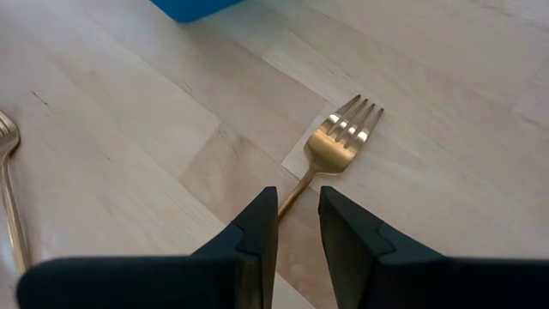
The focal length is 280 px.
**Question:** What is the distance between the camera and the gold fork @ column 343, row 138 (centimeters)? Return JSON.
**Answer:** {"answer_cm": 15}

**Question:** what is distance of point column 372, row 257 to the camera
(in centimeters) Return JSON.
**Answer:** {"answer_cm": 6}

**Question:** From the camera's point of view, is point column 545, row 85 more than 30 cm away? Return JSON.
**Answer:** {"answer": false}

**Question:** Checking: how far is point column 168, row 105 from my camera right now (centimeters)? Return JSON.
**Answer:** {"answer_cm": 19}

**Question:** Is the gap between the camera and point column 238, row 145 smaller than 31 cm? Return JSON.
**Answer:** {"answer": true}

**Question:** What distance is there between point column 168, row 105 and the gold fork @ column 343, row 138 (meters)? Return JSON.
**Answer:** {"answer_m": 0.12}

